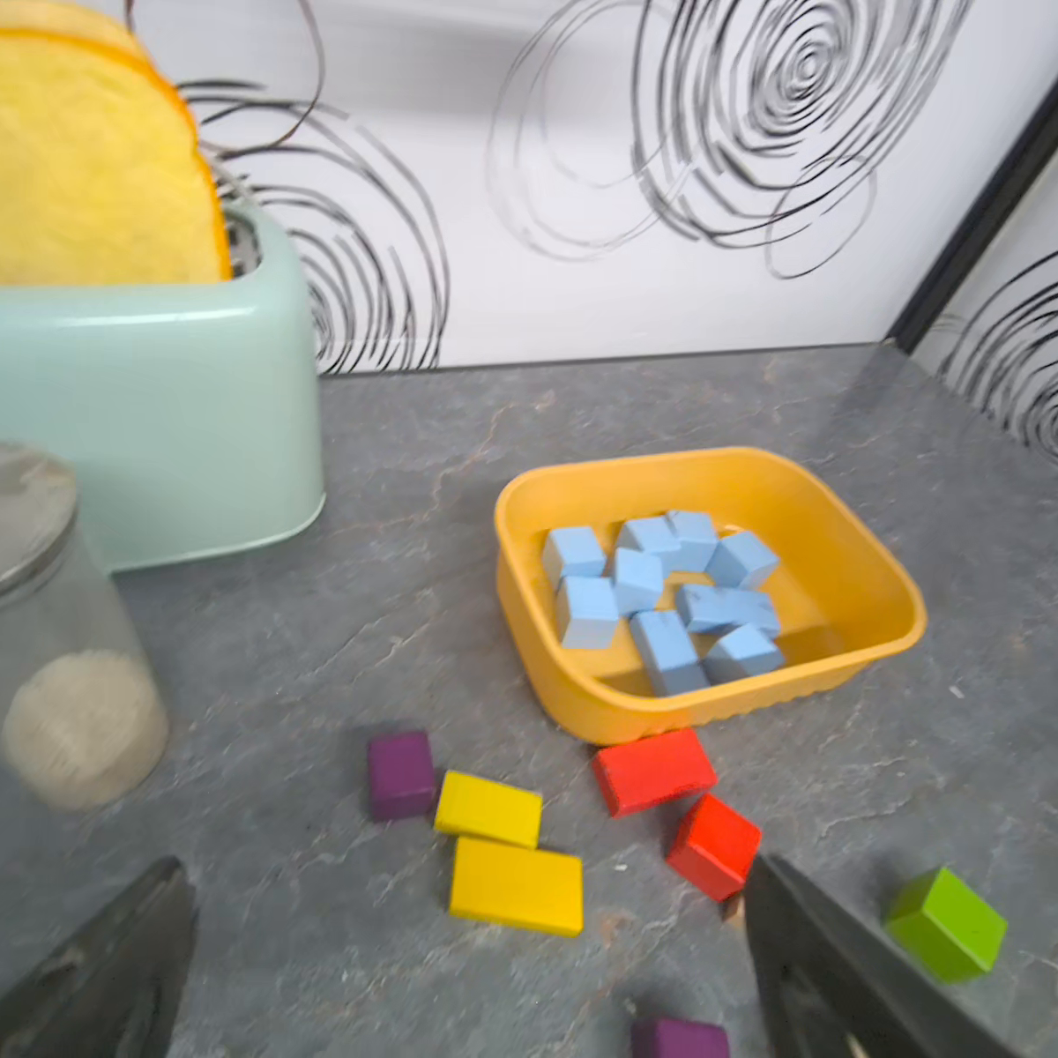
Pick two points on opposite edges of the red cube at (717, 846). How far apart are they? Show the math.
Physical size ~ 3.8 cm
Edges: (692, 882), (740, 815)
Size in the image = sqrt((740 - 692)**2 + (882 - 815)**2) = 82 px
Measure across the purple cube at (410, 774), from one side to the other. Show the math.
Physical size ~ 3.1 cm
Edges: (368, 781), (434, 771)
Size in the image = sqrt((434 - 368)**2 + (781 - 771)**2) = 67 px
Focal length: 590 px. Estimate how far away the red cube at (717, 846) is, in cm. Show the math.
Depth = focal length * physical size / size in the image = 590 * 3.8 / 82 = 27.3 cm
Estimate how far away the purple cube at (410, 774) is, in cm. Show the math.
Depth = focal length * physical size / size in the image = 590 * 3.1 / 67 = 27.3 cm
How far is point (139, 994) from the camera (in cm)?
7.9
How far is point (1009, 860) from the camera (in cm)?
32.3
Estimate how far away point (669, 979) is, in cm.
26.4
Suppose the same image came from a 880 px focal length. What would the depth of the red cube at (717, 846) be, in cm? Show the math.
Depth = focal length * physical size / size in the image = 880 * 3.8 / 82 = 40.8 cm
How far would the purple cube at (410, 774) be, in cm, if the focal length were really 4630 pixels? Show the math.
Depth = focal length * physical size / size in the image = 4630 * 3.1 / 67 = 214.2 cm
